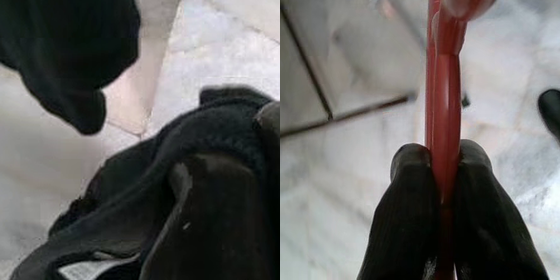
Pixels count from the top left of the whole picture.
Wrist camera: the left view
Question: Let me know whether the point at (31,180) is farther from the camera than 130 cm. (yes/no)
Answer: No

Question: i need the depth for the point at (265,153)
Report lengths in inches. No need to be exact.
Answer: Approximately 3 in.

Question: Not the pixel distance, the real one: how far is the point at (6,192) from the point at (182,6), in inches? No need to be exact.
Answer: Roughly 14 in.

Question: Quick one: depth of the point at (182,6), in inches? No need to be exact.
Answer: 30 in or so.

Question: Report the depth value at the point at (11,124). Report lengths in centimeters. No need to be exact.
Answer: It's roughly 70 cm from the lens.

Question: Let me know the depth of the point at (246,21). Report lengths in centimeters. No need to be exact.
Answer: Roughly 75 cm from the viewpoint.

